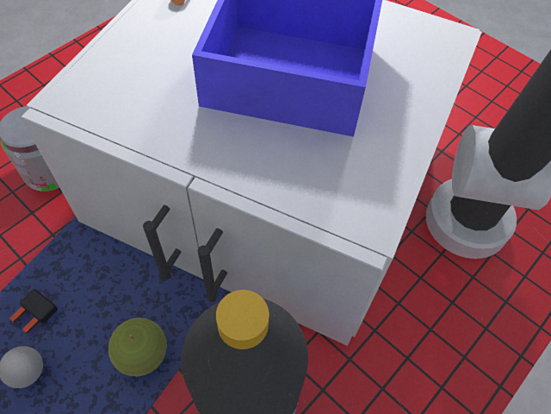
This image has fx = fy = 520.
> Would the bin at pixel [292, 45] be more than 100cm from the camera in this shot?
no
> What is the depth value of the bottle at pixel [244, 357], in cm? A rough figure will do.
31cm
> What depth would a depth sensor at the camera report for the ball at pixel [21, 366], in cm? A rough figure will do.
54cm
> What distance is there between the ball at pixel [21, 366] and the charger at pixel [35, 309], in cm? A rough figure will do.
8cm
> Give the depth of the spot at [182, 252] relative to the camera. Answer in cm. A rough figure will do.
60cm
